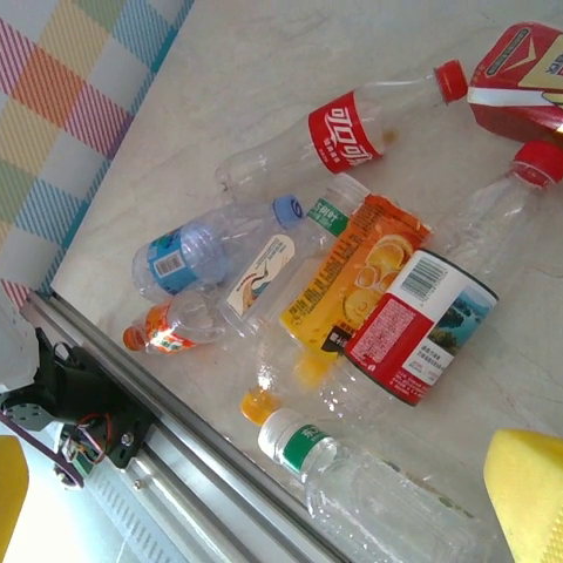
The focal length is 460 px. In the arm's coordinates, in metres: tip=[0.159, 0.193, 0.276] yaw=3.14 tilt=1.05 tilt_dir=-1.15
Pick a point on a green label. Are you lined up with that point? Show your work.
Green label: at (307, 434)
Going straight down, the gripper lands at: (501, 487)
Offset right in the picture ≈ -0.115 m
Offset up in the picture ≈ 0.039 m
Picture right, in the arm's axes = (cos(yaw), sin(yaw)) = (cos(3.14), sin(3.14)) = (-1.000, 0.002)
Picture up, in the arm's axes = (-sin(yaw), cos(yaw)) = (-0.002, -1.000)
Move = offset right × picture right + offset up × picture up = -0.115 × (-1.000, 0.002) + 0.039 × (-0.002, -1.000) = (0.115, -0.039) m
Target = tip + move = (0.159, 0.193) + (0.115, -0.039) = (0.274, 0.154) m
Distance to move = √(0.115² + (-0.039)²) = 0.121 m
Lined up (within 0.02 m)? 0.121 ≥ 0.02, so no
